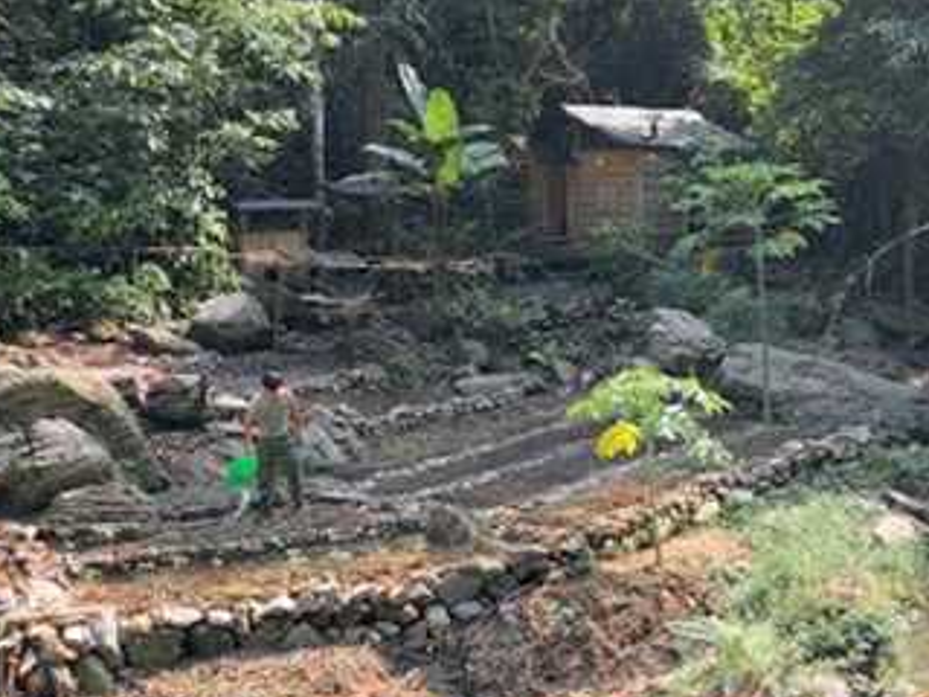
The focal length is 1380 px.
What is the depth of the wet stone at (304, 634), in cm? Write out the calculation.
Endpoints: (283, 640), (321, 636)
True size ≈ 28.2 cm
Size in the image = √((321 − 283)² + (640 − 636)²) = 38 px
Depth = focal length × true size / size in the image = 1380 × 28.2 / 38 = 1024.1 cm
